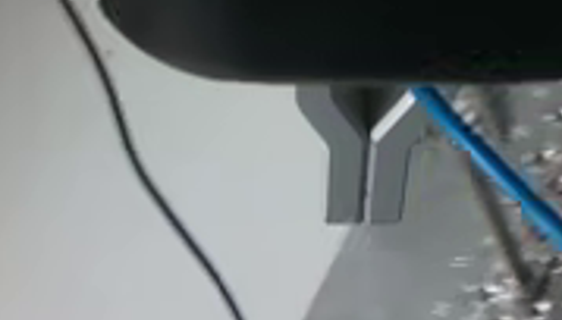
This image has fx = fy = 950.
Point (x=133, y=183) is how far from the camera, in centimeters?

135.0

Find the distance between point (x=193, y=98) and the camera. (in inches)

54.7

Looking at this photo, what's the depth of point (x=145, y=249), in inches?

50.5

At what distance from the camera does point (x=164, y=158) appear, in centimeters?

135.1

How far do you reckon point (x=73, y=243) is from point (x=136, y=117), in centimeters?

20.9

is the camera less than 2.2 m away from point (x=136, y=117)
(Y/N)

Y

